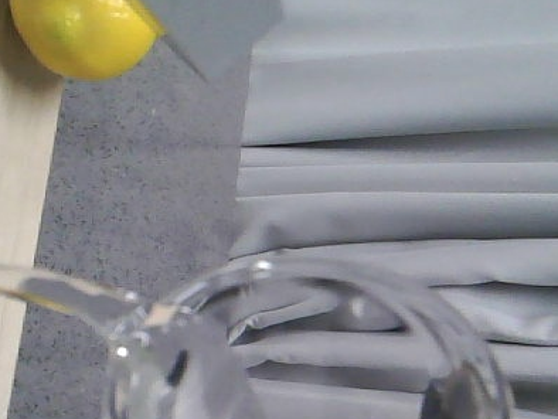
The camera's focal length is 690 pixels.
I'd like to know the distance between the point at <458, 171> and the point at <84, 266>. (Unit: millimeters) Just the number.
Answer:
364
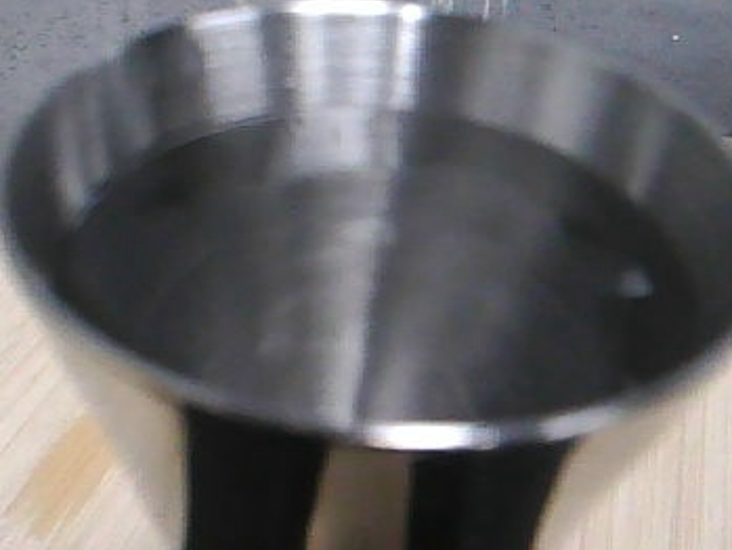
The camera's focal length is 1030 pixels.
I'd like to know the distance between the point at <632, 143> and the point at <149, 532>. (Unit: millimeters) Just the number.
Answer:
130
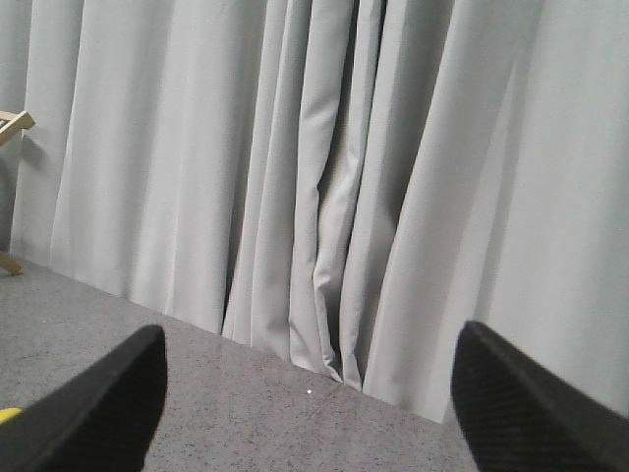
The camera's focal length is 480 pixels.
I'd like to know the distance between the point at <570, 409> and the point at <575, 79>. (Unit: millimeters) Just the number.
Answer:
545
